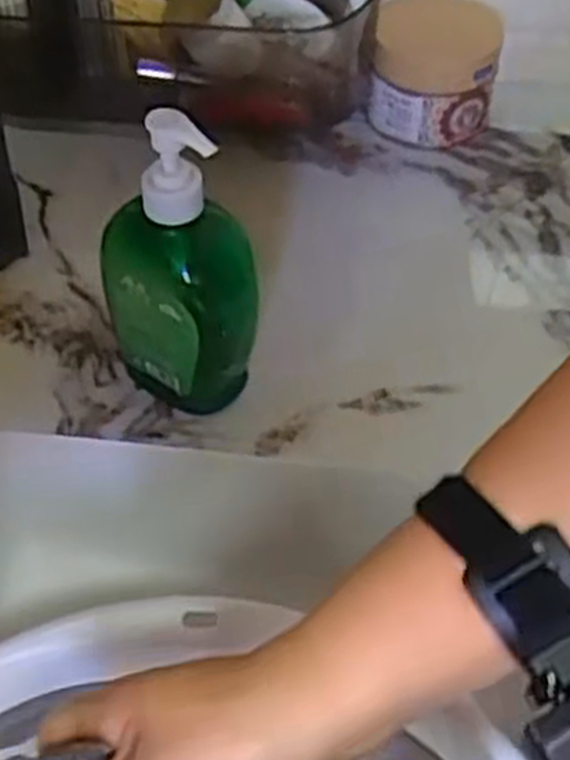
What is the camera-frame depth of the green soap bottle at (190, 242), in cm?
54.7
